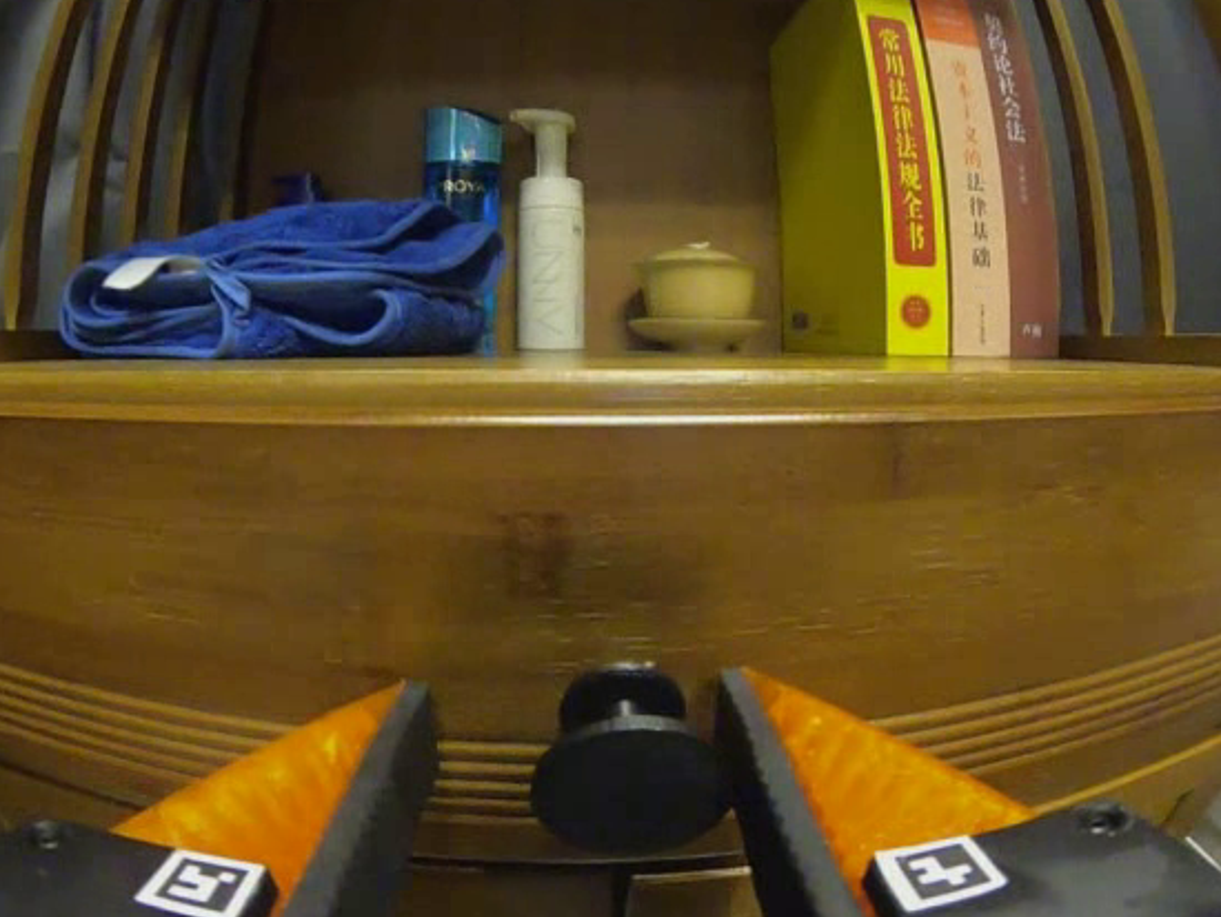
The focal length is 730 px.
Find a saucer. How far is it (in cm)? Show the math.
Pixel: (689, 334)
Edge pixels: (638, 334), (753, 334)
Size in pixels = 753 - 638 = 115 px
Actual size: about 7.2 cm
Distance = focal length * actual size / size in pixels = 730 * 7.2 / 115 = 45.7 cm
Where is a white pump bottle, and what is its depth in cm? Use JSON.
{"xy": [549, 200], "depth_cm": 45.6}
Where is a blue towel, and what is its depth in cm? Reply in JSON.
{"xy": [323, 278], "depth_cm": 25.0}
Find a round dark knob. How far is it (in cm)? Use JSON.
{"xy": [629, 771], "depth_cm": 11.8}
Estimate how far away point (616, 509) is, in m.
0.16
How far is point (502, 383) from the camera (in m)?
0.16
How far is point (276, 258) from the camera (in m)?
0.27
